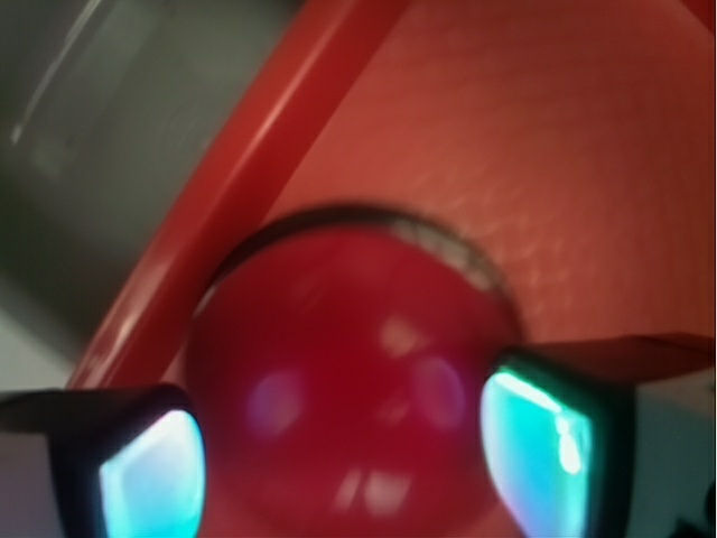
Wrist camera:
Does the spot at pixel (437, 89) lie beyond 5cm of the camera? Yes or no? yes
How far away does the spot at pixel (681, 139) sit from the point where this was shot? about 9.7cm
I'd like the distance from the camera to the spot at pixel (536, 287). about 10.1cm
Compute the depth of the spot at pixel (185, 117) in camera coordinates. about 11.7cm
